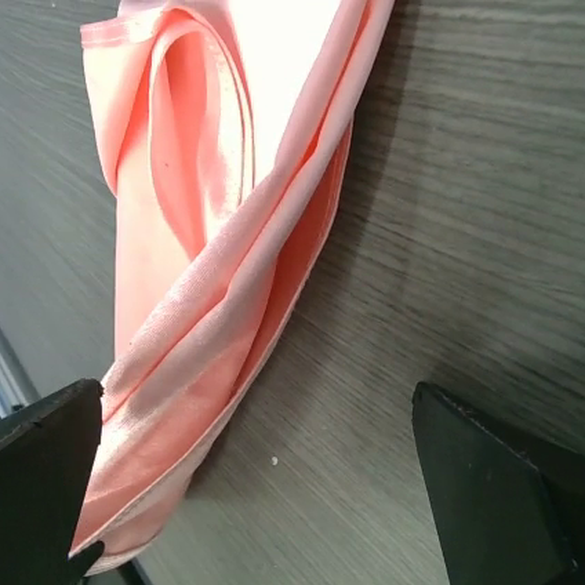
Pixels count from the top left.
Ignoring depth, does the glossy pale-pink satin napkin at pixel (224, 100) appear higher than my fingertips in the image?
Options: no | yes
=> yes
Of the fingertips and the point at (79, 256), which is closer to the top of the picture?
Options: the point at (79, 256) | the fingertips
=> the point at (79, 256)
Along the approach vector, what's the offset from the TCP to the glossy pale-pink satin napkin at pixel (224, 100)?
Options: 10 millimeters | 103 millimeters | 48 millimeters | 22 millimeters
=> 103 millimeters
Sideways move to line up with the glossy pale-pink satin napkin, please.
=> left by 12 millimeters
